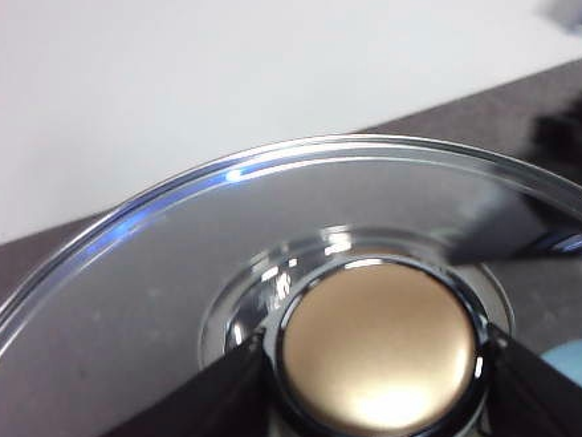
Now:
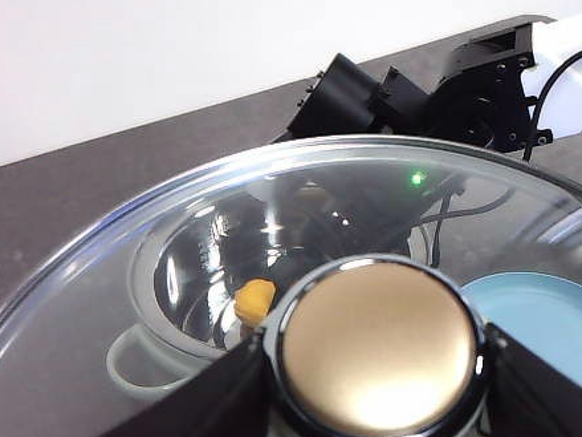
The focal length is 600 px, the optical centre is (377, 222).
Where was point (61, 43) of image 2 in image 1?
[140, 107]
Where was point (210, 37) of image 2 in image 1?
[279, 96]
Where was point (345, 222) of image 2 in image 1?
hidden
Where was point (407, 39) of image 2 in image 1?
[472, 87]
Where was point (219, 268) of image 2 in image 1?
hidden
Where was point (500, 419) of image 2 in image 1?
on the gripper
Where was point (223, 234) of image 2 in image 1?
hidden
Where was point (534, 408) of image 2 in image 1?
on the gripper
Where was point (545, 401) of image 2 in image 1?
on the gripper
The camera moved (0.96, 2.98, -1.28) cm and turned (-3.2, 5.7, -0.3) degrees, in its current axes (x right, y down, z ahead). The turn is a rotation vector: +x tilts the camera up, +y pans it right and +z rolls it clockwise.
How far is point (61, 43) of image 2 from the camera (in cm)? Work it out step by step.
Same point in image 1: (140, 107)
Lens distortion: small
Without the rotation = (140, 107) rotated by (3.2, -5.7, 0.3) degrees = (65, 64)
Disparity in y = 64 - 43 = 21 px
Pixels from centre = 64 - 222 = -158 px
Depth = (focal length * move down - pixels from centre * move ahead) / disparity = (600 * 2.98 - (-158) * (-1.28)) / 21 = (1788 - 202.24) / 21 = 1585.76 / 21 = 75.5 cm
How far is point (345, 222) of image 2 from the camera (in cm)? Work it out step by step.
Same point in image 1: hidden, so can't triangulate
Estimated depth ~ 21.5 cm
